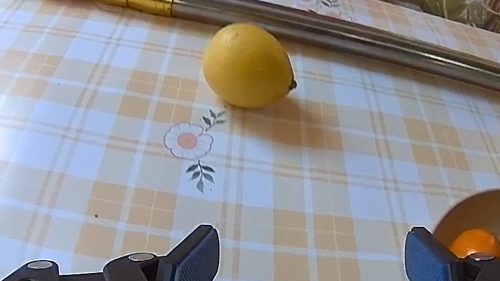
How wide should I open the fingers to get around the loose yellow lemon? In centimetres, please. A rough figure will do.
6 cm
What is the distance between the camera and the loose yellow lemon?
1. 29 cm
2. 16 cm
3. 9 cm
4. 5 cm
1
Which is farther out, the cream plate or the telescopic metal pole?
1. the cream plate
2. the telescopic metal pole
2
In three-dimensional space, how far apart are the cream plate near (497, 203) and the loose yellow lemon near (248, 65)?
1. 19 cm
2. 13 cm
1
